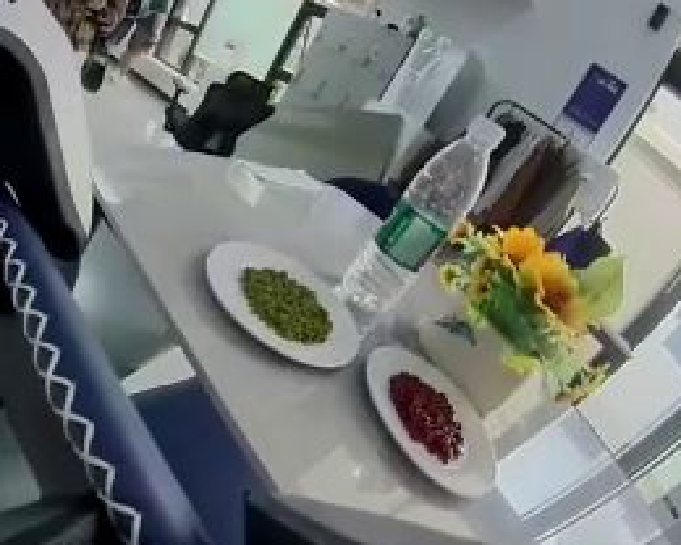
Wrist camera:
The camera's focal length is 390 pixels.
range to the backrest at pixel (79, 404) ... 7.6 cm.
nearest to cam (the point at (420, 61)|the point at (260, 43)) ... The point at (420, 61).
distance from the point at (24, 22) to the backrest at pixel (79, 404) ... 13.2 cm.
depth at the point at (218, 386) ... 23.2 cm.
